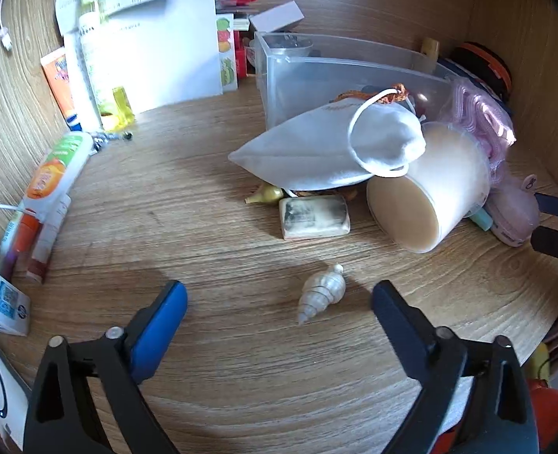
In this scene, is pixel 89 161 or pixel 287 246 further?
pixel 89 161

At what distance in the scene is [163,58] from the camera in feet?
0.697

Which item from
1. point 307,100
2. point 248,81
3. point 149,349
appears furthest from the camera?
point 248,81

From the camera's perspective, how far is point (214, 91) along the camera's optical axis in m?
0.266

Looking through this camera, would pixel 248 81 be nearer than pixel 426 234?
No

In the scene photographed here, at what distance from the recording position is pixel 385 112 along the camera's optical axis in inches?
3.53

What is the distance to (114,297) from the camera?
112 mm

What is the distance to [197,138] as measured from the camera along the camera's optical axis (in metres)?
0.207

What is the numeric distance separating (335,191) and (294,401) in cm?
11.9

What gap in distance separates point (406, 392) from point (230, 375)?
86 mm

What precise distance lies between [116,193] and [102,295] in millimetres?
90

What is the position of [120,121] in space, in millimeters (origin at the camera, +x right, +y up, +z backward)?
(-197, 127, -227)

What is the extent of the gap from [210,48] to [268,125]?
0.152 meters

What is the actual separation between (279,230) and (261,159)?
43mm

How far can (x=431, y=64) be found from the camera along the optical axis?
0.235 metres

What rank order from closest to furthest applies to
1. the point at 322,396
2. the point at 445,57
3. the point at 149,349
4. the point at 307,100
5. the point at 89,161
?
1. the point at 149,349
2. the point at 322,396
3. the point at 307,100
4. the point at 89,161
5. the point at 445,57

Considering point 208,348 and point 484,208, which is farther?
point 484,208

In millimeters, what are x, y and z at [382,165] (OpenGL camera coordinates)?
(39, 23, -82)

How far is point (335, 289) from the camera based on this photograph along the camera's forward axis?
106 mm

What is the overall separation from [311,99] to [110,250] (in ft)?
0.614

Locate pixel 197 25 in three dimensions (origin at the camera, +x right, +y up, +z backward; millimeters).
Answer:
(-94, 229, -191)

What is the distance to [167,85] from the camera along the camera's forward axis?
24.3cm

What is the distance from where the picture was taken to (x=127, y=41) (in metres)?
0.177
